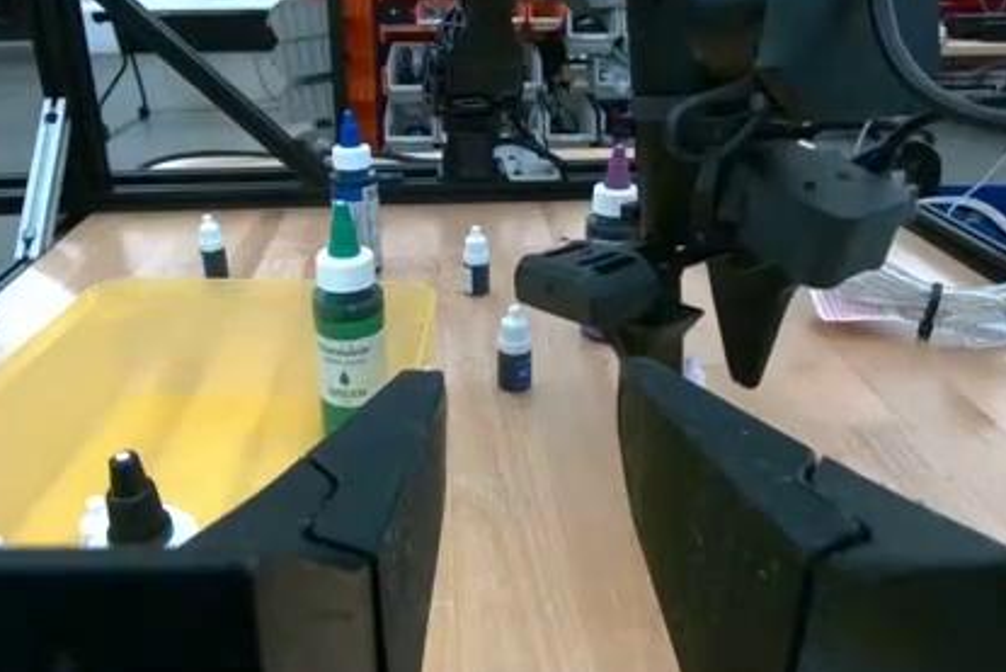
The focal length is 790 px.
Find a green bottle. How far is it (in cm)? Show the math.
Pixel: (347, 294)
Edges: (313, 317), (384, 317)
Span in pixels = 384 - 313 = 71 px
Real span ≈ 3.3 cm
Depth = focal length × real span / span in pixels = 790 × 3.3 / 71 = 36.7 cm
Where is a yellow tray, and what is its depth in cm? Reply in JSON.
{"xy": [170, 369], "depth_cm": 43.5}
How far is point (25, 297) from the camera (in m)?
0.562
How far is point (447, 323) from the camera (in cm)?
51.2
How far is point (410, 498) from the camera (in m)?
0.071
